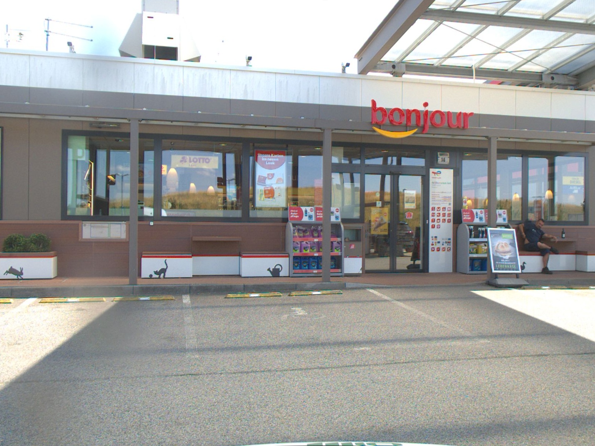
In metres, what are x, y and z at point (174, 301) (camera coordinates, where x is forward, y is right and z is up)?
(10.23, -2.06, -1.27)

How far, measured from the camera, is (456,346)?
6.95m

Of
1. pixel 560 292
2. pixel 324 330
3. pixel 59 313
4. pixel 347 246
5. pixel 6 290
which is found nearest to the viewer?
pixel 324 330

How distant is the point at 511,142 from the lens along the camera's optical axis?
14.5 meters

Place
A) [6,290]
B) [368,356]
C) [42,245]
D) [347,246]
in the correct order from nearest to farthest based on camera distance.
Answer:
1. [368,356]
2. [6,290]
3. [42,245]
4. [347,246]

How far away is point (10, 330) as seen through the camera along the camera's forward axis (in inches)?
306

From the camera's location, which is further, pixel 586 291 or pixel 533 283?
pixel 533 283

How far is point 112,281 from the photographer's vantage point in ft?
38.6

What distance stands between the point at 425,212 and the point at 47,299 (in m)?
8.29

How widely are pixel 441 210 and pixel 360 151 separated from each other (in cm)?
334

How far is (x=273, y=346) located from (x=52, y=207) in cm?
728

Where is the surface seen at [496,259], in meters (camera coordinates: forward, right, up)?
(12.39, 4.16, -0.73)

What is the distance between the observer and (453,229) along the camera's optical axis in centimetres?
1418

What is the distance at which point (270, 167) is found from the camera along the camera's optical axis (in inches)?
535

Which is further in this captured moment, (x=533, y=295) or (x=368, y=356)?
(x=533, y=295)

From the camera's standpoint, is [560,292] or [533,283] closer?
[560,292]

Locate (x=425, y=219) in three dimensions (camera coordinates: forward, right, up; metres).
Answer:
(14.12, 3.04, 0.09)

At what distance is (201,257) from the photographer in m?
12.9

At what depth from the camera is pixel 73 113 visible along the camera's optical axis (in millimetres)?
10875

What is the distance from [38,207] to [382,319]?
7.59 metres

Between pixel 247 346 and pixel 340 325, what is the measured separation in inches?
63.7

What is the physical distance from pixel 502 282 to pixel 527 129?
459 cm

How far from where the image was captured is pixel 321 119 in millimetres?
13550
